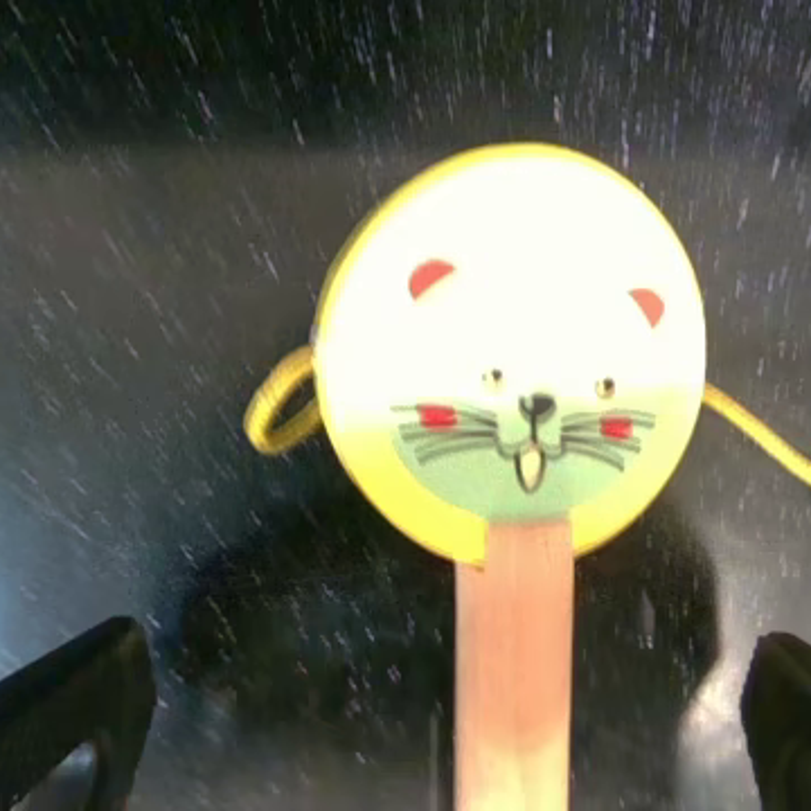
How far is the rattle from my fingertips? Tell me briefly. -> About 4.3 cm.
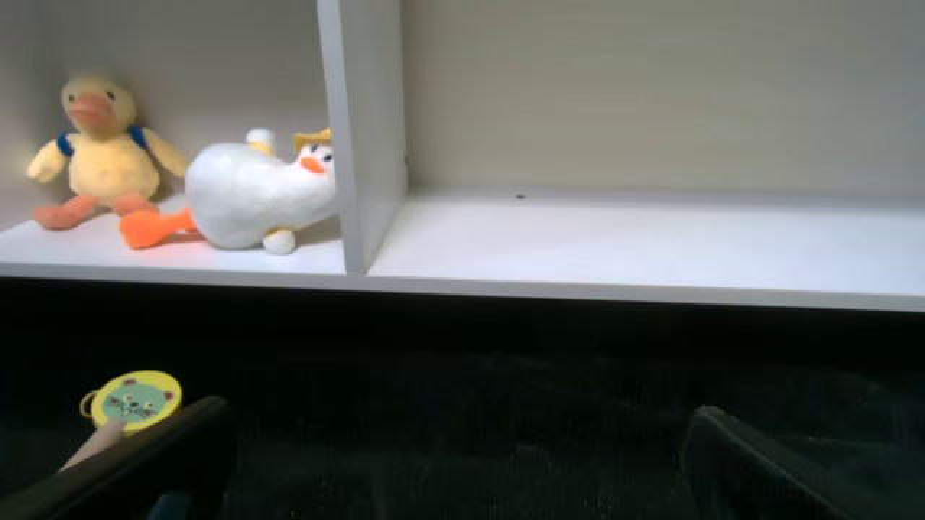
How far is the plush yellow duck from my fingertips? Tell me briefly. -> About 42.3 cm.
